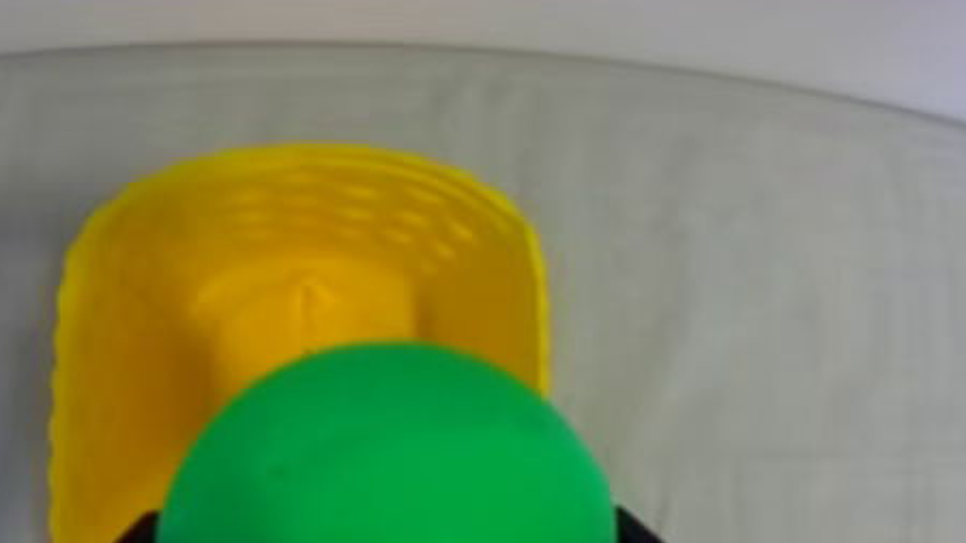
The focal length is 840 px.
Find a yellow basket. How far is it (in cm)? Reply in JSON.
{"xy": [282, 252], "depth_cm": 39.8}
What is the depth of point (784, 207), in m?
0.430
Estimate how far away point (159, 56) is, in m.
0.421
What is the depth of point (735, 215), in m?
0.429
